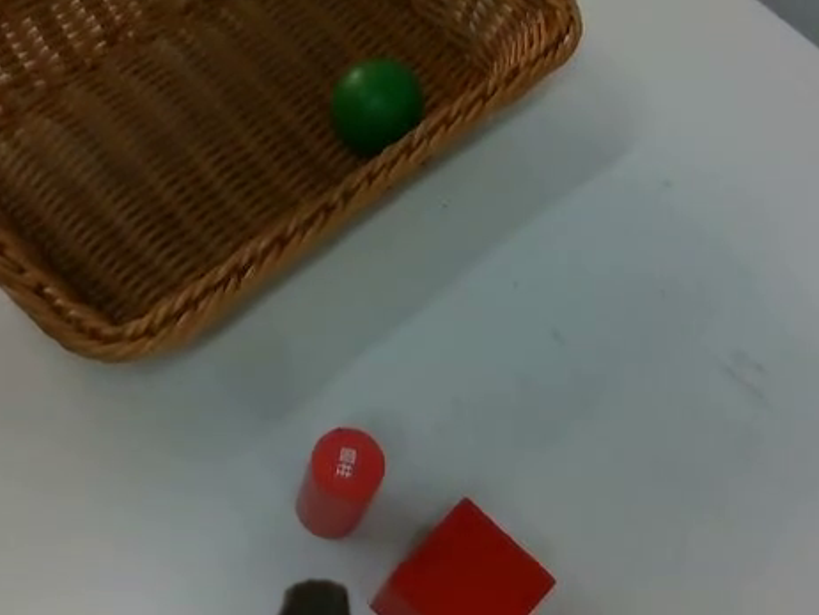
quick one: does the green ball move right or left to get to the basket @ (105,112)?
left
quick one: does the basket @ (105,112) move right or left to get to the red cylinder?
right
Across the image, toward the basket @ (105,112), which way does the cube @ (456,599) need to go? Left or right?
left
